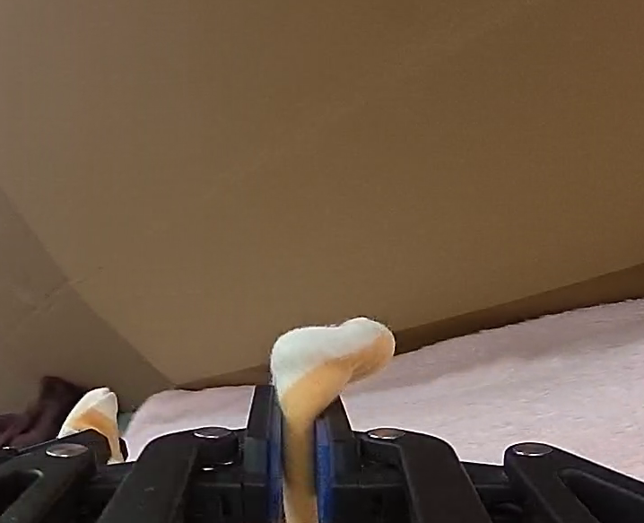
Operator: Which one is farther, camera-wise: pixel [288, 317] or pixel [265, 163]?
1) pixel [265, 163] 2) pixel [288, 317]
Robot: 2
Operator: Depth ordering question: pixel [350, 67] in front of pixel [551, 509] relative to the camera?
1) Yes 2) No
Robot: 2
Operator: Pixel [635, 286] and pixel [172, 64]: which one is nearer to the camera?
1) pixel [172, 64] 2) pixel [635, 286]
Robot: 2
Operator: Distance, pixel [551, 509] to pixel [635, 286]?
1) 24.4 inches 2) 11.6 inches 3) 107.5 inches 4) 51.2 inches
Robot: 2
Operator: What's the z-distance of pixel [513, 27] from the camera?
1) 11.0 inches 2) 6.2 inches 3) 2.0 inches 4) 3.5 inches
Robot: 1
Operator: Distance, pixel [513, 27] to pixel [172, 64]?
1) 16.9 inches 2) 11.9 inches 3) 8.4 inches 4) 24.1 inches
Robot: 3
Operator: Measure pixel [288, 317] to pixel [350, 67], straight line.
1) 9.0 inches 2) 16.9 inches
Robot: 1
